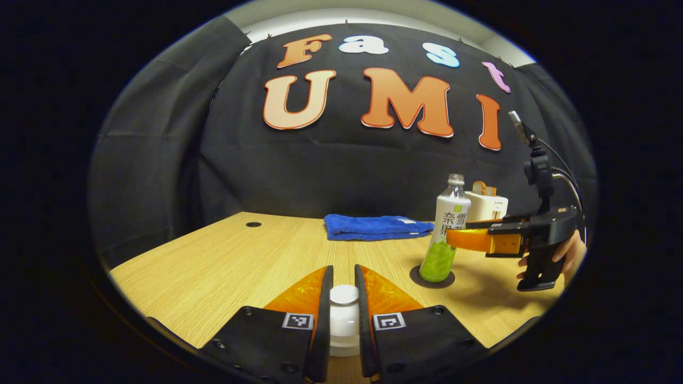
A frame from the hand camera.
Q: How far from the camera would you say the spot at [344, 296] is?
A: 99 millimeters
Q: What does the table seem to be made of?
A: It seems to be made of light-coloured wood or a wood-look material.
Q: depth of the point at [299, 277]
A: 295 millimeters
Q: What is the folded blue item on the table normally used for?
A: Drying or wiping things
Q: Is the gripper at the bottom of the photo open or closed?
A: It is partly open, with a white object visible between its jaws.
